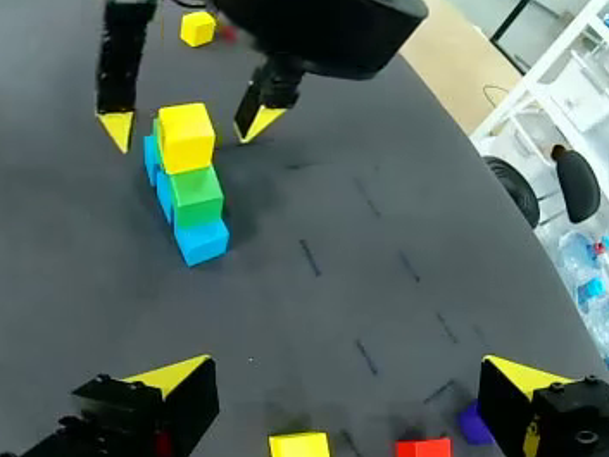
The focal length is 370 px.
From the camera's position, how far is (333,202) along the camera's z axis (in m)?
0.325

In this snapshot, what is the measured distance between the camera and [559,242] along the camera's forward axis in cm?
104.9

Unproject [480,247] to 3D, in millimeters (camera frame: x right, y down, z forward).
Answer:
(186, 20, 356)

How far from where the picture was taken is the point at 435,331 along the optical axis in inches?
11.37

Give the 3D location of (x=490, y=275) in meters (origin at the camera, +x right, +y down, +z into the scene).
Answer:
(0.191, 0.049, 0.341)

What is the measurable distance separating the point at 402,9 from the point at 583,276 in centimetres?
125.0

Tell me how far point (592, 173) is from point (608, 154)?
400mm

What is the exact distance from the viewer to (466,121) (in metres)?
1.822

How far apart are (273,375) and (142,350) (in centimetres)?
9.1

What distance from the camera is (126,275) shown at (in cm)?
23.9

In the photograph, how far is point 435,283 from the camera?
1.032 feet

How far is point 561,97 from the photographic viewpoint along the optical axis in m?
1.102

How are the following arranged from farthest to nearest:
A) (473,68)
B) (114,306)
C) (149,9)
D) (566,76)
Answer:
(473,68) → (566,76) → (114,306) → (149,9)

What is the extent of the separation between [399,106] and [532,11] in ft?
9.734

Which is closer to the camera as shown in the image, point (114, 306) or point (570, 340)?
point (114, 306)

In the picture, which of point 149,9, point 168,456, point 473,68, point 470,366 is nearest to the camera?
point 168,456

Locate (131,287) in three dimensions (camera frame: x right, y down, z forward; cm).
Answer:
(-12.3, 4.0, 23.6)

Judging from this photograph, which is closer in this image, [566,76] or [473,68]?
[566,76]

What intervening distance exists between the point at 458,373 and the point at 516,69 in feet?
10.515

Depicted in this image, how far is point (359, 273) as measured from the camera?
29.7 cm

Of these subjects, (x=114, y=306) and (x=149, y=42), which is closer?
(x=114, y=306)

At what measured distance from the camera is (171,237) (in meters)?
0.264

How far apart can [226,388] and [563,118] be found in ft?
4.843
